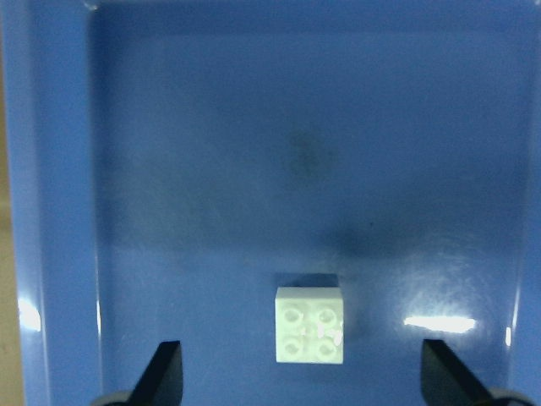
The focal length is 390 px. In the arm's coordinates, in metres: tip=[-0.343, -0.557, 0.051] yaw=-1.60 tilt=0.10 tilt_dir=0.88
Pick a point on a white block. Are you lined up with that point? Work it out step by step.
White block: at (308, 312)
Where the gripper would land: (304, 311)
Error right in the image ≈ 0.003 m
Error up in the image ≈ 0.000 m
Image right, in the arm's axes = (cos(yaw), sin(yaw)) = (cos(-1.60), sin(-1.60)) = (-0.029, -1.000)
Image up, in the arm's axes = (-sin(yaw), cos(yaw)) = (1.000, -0.029)
Move = error right × image right + error up × image up = 0.003 × (-0.029, -1.000) + 0.000 × (1.000, -0.029) = (0.000, -0.003) m
Target = tip + move = (-0.343, -0.557) + (0.000, -0.003) = (-0.343, -0.560) m
Distance to move = √(0.000² + (-0.003)²) = 0.003 m
Lined up (within 0.02 m)? 0.003 < 0.02, so yes
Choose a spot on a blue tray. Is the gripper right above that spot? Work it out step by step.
Blue tray: at (215, 154)
Where the gripper would land: (304, 311)
Error right in the image ≈ -0.047 m
Error up in the image ≈ 0.084 m
Image right, in the arm's axes = (cos(yaw), sin(yaw)) = (cos(-1.60), sin(-1.60)) = (-0.029, -1.000)
Image up, in the arm's axes = (-sin(yaw), cos(yaw)) = (1.000, -0.029)
Move = error right × image right + error up × image up = -0.047 × (-0.029, -1.000) + 0.084 × (1.000, -0.029) = (0.085, 0.045) m
Target = tip + move = (-0.343, -0.557) + (0.085, 0.045) = (-0.258, -0.512) m
Distance to move = √(0.085² + 0.045²) = 0.096 m
Lined up (within 0.02 m)? 0.096 ≥ 0.02, so no
